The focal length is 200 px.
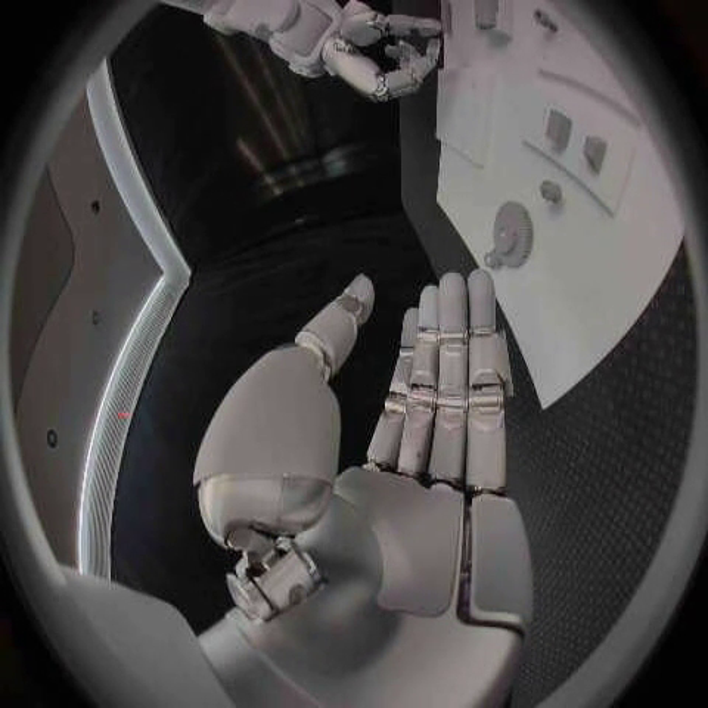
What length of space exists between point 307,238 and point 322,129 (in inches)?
19.92

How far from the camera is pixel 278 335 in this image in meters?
0.848

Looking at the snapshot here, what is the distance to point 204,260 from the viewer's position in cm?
101.4

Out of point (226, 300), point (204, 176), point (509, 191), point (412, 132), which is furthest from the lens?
point (226, 300)

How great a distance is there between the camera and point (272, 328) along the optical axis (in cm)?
86.6

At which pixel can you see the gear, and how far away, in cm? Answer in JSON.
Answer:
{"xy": [509, 235], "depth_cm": 14.8}

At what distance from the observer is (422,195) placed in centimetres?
38.6

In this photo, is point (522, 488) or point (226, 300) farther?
point (226, 300)

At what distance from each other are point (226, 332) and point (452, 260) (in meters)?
0.966

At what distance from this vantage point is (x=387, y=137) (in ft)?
2.258

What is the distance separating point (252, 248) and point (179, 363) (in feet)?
2.231

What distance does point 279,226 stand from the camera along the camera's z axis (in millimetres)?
1009

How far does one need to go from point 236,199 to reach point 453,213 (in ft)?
3.340

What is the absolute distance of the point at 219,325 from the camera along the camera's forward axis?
0.897 metres

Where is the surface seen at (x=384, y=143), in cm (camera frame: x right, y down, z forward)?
(12.1, -75.6, 71.1)

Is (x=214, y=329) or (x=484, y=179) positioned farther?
(x=214, y=329)

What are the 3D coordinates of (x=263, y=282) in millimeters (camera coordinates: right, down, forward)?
(-491, -308, 974)

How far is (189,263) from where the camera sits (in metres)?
0.982

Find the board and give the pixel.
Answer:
(589, 295)
